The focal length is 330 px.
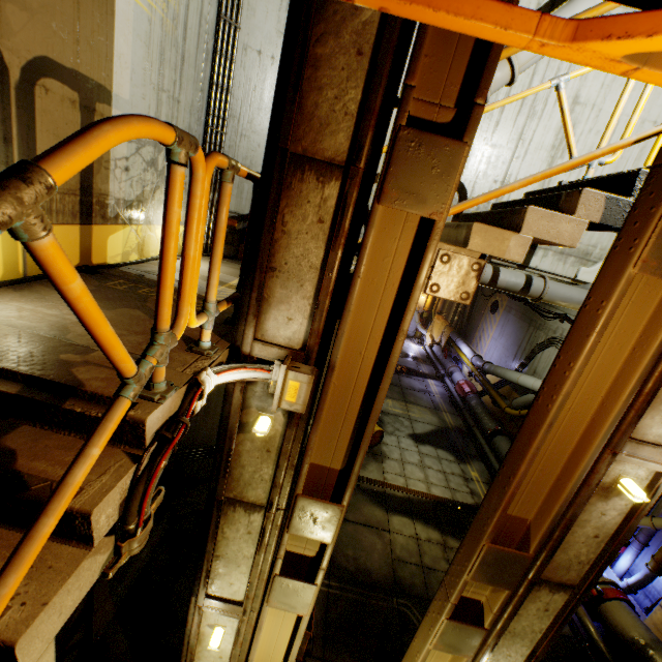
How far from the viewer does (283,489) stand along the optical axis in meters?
3.08

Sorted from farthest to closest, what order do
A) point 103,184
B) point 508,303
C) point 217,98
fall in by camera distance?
1. point 508,303
2. point 217,98
3. point 103,184

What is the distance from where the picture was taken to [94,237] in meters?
3.63

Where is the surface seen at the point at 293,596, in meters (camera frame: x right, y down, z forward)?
(-0.38, 2.68, 3.35)

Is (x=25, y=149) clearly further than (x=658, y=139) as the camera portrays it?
No

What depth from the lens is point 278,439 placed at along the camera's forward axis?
2902 millimetres

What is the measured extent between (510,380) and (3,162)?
596 inches

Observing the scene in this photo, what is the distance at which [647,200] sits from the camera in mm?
2191

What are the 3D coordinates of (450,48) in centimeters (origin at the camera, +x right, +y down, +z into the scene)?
(74, -175, 205)

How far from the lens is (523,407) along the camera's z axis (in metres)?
13.2

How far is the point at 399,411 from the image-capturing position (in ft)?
48.6

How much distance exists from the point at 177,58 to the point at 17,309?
150 inches

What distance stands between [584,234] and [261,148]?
7228 mm

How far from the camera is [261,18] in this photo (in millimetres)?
5105

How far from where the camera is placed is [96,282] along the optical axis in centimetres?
329

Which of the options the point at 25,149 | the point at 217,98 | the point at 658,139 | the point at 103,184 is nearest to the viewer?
the point at 25,149

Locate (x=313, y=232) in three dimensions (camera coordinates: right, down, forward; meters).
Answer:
(-0.12, -0.70, 2.35)

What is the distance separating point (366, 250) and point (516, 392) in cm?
1537

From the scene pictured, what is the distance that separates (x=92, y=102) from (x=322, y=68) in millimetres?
2560

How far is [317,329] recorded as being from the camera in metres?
2.51

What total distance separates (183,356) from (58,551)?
1.20 metres

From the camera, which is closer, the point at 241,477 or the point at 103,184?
the point at 241,477

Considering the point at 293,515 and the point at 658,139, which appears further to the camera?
the point at 658,139
